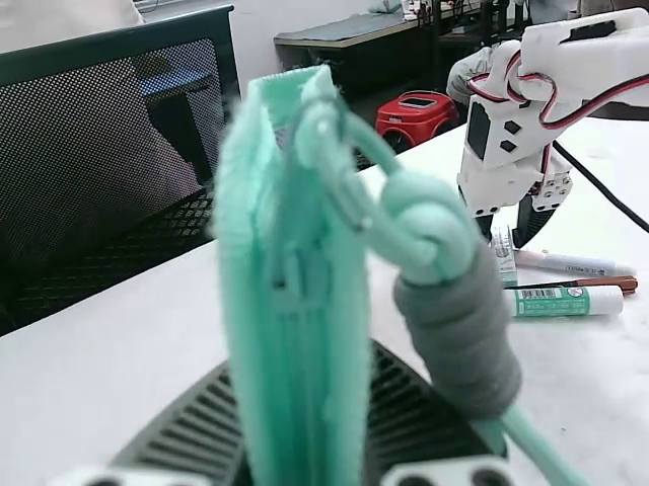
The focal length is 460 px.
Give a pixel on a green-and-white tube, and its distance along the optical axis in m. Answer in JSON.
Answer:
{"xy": [564, 301], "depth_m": 0.314}

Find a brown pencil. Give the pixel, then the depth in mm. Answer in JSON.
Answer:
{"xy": [620, 281], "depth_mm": 327}

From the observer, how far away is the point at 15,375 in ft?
1.25

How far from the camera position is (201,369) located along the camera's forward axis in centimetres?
34.1

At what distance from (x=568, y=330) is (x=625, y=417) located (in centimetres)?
6.8

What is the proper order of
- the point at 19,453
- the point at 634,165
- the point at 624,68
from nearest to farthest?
the point at 624,68
the point at 19,453
the point at 634,165

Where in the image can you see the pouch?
(294, 333)

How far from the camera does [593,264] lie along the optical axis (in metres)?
0.35

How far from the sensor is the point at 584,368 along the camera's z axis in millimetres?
276

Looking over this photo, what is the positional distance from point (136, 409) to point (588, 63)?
34.9 cm

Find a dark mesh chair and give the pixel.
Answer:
[101,152]

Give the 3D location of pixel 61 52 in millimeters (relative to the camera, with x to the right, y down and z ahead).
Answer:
(-326, -238, 566)

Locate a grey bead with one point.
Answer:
(455, 325)

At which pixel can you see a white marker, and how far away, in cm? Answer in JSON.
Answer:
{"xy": [568, 264], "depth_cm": 36.0}

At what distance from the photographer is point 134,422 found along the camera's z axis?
31.2cm

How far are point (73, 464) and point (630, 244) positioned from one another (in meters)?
0.43

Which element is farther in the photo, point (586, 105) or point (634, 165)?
point (634, 165)

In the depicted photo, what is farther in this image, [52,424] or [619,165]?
[619,165]

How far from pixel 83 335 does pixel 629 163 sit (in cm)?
55.5

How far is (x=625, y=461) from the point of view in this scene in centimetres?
22.6

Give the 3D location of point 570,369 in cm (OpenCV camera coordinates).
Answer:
(14.8, 7.5, 27.8)

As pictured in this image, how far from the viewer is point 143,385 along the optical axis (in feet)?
1.11

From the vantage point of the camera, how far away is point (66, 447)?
30.6 centimetres
